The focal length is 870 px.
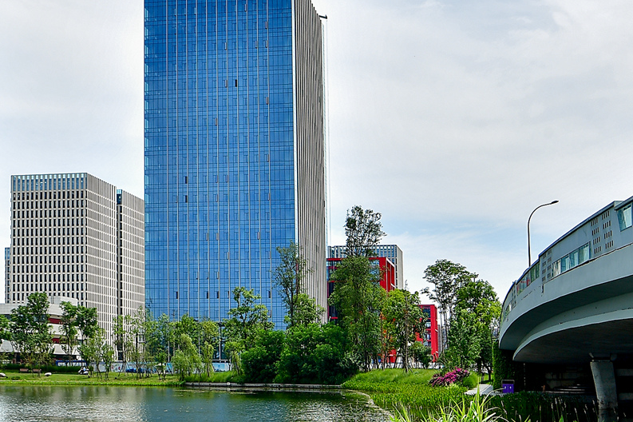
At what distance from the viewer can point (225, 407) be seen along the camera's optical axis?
62.4 m

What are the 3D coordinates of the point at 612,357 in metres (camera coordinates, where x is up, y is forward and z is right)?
(-6.33, 36.75, 12.80)

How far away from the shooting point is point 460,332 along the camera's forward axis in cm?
7755

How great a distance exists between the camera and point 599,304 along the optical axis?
24147 mm

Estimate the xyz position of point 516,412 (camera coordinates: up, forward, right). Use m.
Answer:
(-7.23, 30.80, 7.22)

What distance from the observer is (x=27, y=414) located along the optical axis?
5398 cm

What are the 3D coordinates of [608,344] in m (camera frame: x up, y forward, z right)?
(-4.98, 31.82, 10.93)

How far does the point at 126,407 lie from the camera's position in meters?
63.5

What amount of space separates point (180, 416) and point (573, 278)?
35980 mm

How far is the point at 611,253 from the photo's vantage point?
19.7 meters

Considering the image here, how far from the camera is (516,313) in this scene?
110ft

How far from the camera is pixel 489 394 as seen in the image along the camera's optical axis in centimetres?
4045

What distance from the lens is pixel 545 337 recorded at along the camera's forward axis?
3182cm
